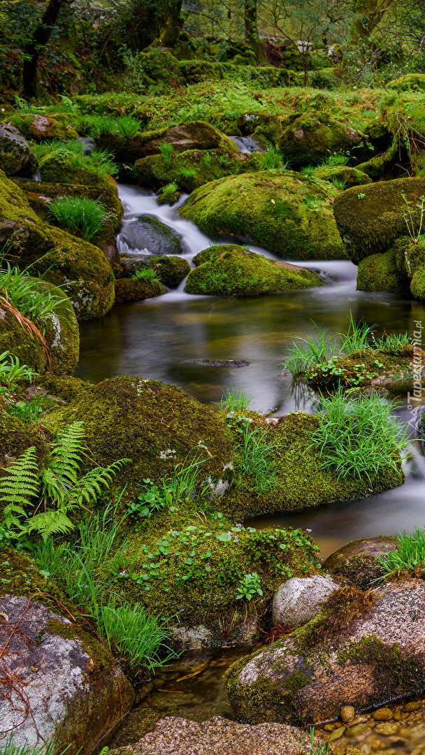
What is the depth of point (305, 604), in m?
2.58
